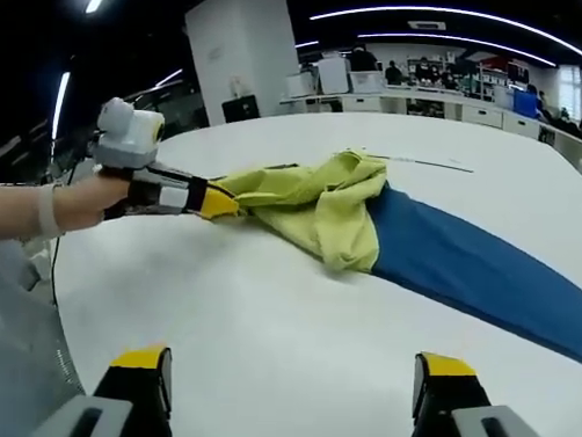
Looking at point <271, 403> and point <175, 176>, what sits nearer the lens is point <271, 403>.
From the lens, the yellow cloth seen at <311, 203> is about 28.4 cm away.
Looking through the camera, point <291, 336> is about 16.8 cm away.
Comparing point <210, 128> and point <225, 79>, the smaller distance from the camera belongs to point <210, 128>.
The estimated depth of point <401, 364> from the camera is 13.0 cm.
